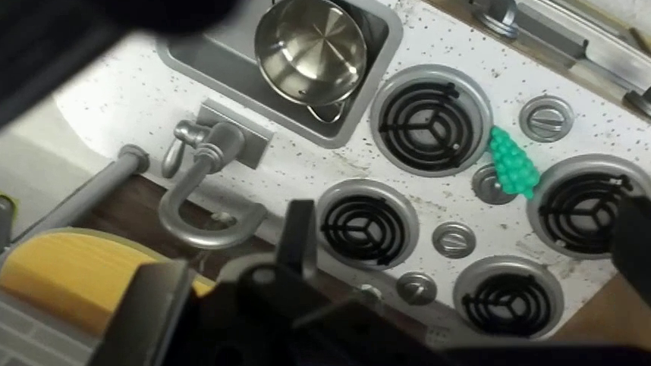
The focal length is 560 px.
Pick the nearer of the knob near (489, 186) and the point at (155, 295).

point at (155, 295)

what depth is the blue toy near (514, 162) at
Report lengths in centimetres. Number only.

57.0

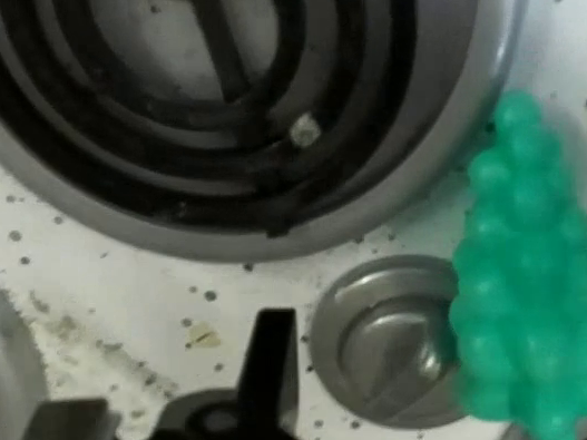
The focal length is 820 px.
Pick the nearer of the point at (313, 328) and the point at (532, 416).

point at (532, 416)

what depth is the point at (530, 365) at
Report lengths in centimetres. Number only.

16.1

